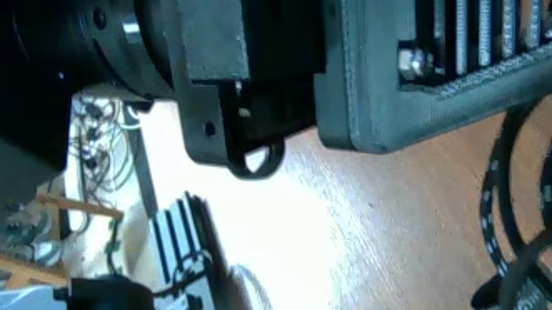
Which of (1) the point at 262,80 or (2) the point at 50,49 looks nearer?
(1) the point at 262,80

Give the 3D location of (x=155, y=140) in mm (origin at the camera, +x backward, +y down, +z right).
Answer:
(-728, -17, -152)

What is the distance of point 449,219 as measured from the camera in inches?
16.27

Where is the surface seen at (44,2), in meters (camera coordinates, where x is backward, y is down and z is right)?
(-0.166, -0.043, -0.065)

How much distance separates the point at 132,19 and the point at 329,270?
0.358 metres

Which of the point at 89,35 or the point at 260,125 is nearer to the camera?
the point at 260,125

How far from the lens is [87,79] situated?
0.174 meters

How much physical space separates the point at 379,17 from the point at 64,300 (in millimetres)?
335

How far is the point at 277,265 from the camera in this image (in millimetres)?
509

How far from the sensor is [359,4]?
0.109 m

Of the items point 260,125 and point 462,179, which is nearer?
point 260,125

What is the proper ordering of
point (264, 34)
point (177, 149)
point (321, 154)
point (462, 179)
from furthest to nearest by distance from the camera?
1. point (177, 149)
2. point (321, 154)
3. point (462, 179)
4. point (264, 34)

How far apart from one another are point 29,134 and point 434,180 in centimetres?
33.0

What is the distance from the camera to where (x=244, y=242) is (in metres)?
0.549

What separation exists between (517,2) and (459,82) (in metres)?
0.019

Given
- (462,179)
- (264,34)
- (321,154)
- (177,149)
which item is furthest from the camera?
(177,149)

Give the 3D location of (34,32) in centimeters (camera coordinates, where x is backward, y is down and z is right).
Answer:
(-17.0, -3.6, -7.0)

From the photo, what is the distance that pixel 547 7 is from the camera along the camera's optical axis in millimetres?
101

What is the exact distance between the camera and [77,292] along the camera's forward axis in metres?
0.380

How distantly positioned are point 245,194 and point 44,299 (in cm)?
24.3

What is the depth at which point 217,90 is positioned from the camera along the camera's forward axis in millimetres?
107

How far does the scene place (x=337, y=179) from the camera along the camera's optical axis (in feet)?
1.652

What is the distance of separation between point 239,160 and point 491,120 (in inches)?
14.21
